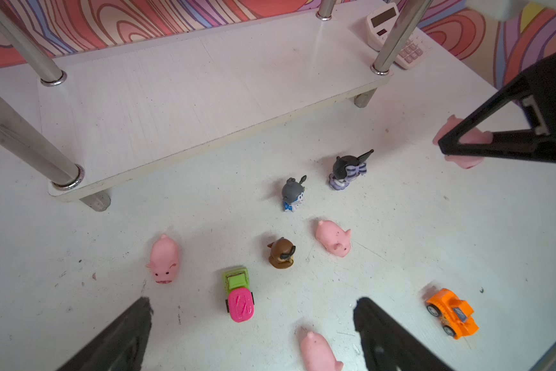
> Sideways distance, fingertips to the pink-green car at column 238, row 297?
0.5 in to the left
> By how much should the gripper move forward to bring its tips level with the pink-green car at column 238, row 297?
[A] 3.4 in
[B] 7.3 in
[A] 3.4 in
